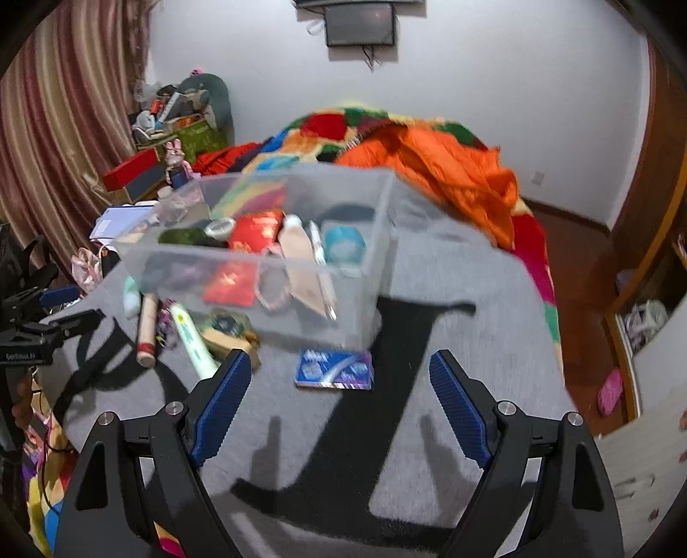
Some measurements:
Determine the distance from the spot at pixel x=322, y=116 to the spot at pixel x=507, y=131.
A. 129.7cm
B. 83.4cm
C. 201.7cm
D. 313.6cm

A

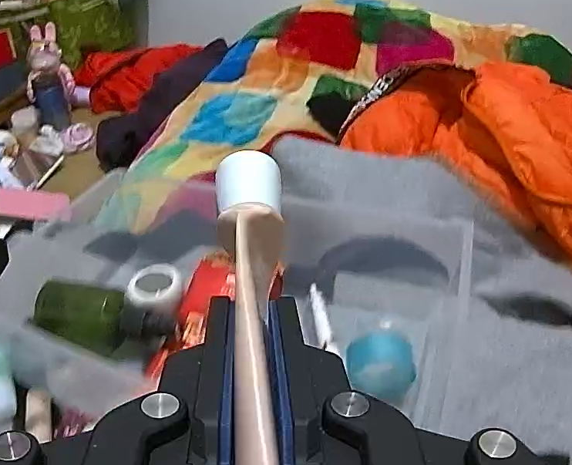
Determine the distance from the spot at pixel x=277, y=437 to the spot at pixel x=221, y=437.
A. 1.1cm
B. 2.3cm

A

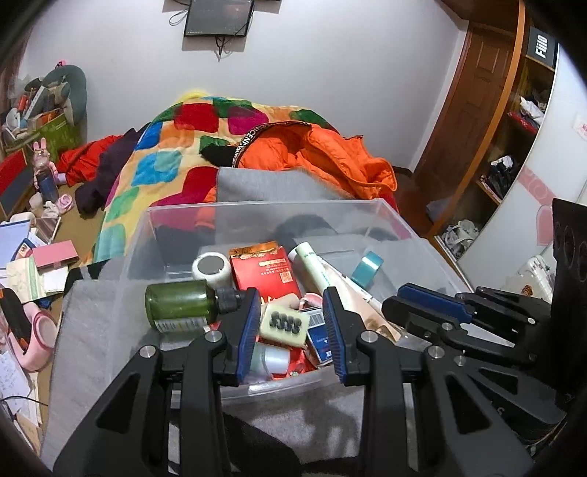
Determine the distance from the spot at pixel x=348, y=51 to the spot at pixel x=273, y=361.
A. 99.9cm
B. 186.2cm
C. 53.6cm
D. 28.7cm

B

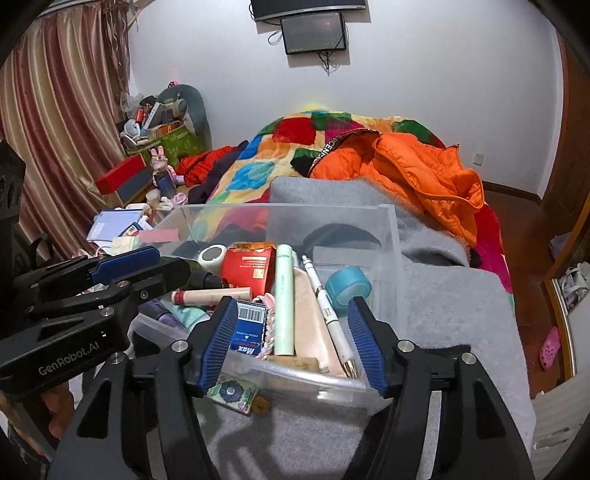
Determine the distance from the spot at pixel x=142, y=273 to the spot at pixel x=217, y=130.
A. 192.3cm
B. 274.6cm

A

